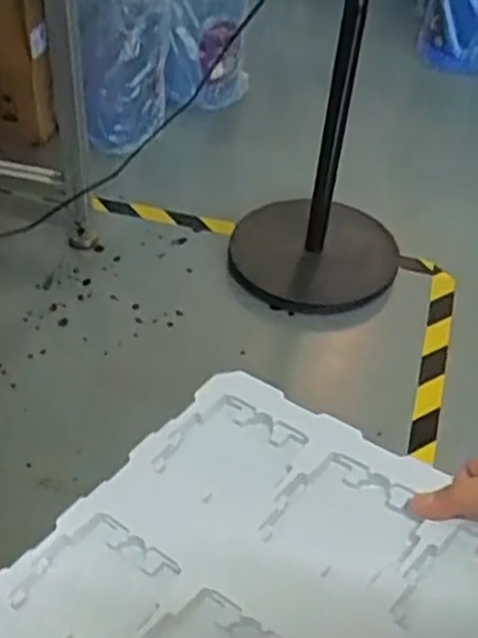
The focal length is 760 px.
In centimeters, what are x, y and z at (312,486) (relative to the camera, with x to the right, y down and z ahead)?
(5.2, 11.8, 52.7)

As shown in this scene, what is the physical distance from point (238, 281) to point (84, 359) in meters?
0.365

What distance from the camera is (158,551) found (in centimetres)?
48.8

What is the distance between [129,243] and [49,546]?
1172 millimetres

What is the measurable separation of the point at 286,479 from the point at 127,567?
0.425 ft

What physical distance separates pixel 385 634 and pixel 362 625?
0.045 ft

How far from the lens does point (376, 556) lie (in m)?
0.478

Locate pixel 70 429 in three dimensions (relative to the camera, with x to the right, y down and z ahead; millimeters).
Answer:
(-288, 187, 1260)

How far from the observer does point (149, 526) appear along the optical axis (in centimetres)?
50.2

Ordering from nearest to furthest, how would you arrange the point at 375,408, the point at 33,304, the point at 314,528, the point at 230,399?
the point at 314,528, the point at 230,399, the point at 375,408, the point at 33,304

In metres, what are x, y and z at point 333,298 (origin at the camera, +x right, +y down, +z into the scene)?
(0.196, -0.035, 1.652)

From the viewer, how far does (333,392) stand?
4.573ft

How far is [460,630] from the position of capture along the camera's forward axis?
434 millimetres

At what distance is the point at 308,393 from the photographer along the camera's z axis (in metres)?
1.400

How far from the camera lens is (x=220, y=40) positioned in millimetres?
1978

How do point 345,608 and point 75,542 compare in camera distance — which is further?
point 75,542

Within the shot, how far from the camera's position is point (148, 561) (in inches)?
19.09

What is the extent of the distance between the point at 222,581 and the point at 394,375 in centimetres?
99.6

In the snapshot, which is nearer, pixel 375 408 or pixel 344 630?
pixel 344 630

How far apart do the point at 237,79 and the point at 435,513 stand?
172.1cm

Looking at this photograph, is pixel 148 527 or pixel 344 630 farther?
pixel 148 527

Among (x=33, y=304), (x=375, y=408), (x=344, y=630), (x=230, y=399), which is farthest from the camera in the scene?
(x=33, y=304)

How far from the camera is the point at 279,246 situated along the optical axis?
163.6 centimetres
